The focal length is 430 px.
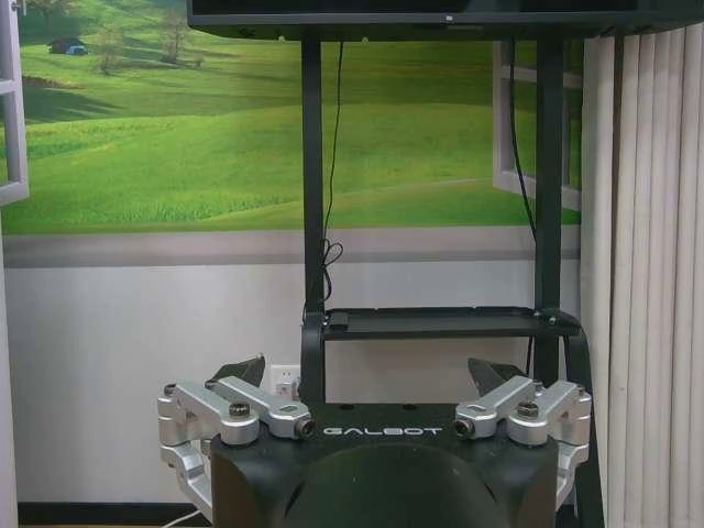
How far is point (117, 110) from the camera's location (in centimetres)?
106.7

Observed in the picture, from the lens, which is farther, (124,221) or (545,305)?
(124,221)

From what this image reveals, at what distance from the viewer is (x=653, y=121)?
889 mm

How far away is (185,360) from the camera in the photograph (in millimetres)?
1114

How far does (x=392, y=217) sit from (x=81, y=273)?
2.647ft

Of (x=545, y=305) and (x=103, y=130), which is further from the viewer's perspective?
(x=103, y=130)

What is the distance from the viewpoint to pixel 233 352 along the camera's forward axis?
1.107m

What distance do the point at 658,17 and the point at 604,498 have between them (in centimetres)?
98.8

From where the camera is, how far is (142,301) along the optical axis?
1105 millimetres

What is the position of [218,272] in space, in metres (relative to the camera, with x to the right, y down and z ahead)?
(-0.324, 0.011, 1.092)

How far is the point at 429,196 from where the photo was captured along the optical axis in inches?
41.71

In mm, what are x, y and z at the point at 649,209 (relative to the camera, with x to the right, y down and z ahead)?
(639, -124, 899)

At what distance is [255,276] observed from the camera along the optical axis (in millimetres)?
1090

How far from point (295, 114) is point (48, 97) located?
621 mm

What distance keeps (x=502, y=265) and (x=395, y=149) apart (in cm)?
39.1

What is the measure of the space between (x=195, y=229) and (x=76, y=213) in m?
0.309

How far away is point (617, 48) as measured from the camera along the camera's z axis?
89.8cm

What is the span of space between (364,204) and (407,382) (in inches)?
18.24

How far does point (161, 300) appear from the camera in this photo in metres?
1.103

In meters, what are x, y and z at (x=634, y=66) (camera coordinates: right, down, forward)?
(0.598, -0.419, 0.886)

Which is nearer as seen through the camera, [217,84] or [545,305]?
[545,305]
